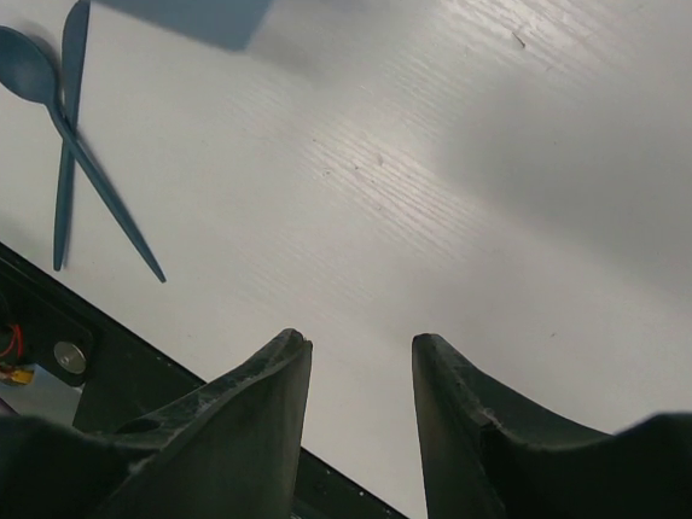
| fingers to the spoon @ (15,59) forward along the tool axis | 20.6 cm |
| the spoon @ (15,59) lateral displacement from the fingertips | 21.4 cm left |
